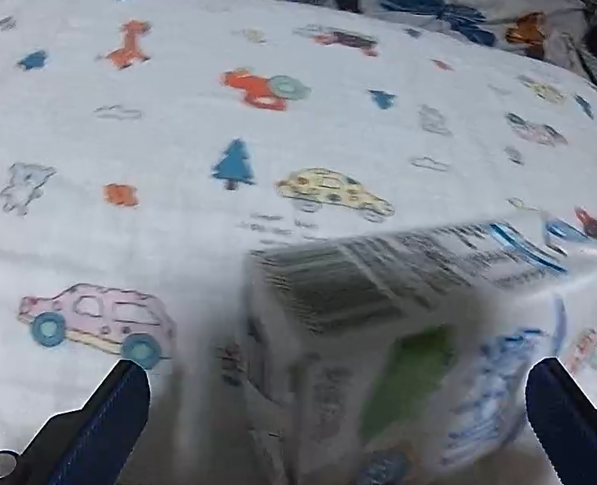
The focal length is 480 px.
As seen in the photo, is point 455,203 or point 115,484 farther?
point 455,203

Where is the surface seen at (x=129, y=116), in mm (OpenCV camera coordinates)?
(-79, -57, 210)

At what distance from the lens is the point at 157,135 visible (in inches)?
8.15

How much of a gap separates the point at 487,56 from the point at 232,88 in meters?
0.231

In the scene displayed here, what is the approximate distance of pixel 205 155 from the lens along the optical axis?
206mm

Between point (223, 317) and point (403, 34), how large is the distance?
0.881 feet

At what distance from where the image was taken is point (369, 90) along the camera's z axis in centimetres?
27.0

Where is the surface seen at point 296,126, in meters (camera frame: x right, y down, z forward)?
(-0.001, -0.056, 0.233)

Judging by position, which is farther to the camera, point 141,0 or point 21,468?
point 141,0

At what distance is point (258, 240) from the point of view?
18.5cm

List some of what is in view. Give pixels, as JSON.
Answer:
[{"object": "milk carton", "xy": [399, 348]}]

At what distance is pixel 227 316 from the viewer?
16.2 cm

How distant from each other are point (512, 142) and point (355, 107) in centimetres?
10.6

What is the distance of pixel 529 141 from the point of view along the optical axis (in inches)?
11.27

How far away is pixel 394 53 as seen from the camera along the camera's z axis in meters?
0.308

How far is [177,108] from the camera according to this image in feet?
0.726

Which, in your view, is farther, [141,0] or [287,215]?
[141,0]

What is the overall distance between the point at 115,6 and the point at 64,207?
17.1cm
